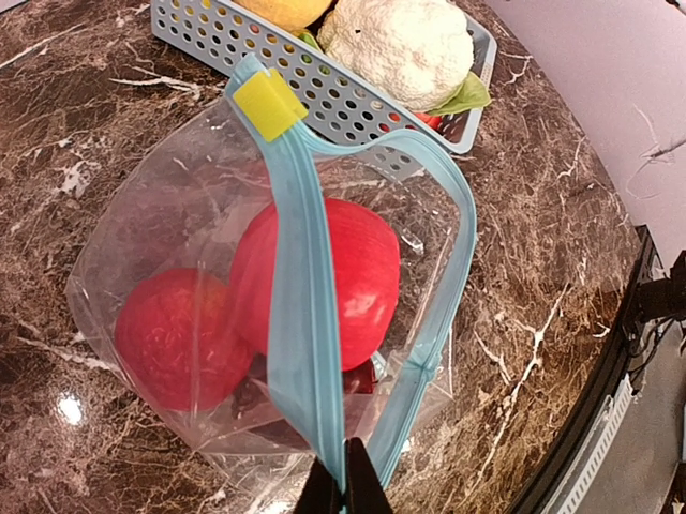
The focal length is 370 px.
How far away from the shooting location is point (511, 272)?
35.3 centimetres

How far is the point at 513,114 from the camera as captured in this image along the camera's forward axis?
438 millimetres

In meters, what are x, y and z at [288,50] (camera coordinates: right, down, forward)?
(-0.032, -0.146, 0.230)

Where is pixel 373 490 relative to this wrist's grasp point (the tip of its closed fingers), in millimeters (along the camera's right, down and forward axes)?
(6, -6, -27)

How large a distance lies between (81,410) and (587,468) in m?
0.538

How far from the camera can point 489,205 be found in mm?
364

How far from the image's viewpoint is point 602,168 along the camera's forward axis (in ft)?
1.737

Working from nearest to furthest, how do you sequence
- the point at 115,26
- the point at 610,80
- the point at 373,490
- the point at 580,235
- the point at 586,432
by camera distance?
the point at 373,490, the point at 115,26, the point at 586,432, the point at 580,235, the point at 610,80

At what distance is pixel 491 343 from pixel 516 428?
9.6cm

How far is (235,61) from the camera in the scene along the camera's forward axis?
10.06 inches

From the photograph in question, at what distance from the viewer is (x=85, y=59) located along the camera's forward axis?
0.236m

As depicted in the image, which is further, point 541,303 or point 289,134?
point 541,303

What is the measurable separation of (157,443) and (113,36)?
33.6cm

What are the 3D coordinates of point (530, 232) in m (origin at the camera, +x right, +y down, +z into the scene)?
(0.225, -0.029, 0.382)

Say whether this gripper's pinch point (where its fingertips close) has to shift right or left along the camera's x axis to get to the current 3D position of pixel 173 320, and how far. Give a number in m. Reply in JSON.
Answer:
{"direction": "left", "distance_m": 0.074}

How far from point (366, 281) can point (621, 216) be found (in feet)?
2.072

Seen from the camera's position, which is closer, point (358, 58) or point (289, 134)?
point (289, 134)

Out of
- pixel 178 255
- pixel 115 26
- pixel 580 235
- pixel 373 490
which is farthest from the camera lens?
pixel 580 235

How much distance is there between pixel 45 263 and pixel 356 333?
0.214 m

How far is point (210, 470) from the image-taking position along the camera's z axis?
8.09 inches

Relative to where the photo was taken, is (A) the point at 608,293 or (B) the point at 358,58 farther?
(A) the point at 608,293

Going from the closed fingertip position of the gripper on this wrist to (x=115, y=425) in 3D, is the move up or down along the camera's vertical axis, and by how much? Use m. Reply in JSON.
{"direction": "down", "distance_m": 0.053}

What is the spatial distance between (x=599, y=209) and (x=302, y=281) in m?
0.599

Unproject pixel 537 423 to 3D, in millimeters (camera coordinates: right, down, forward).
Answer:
(215, 174, 321)

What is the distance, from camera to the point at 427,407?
0.277m

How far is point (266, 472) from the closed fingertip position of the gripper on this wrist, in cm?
16.3

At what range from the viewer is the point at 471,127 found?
257 millimetres
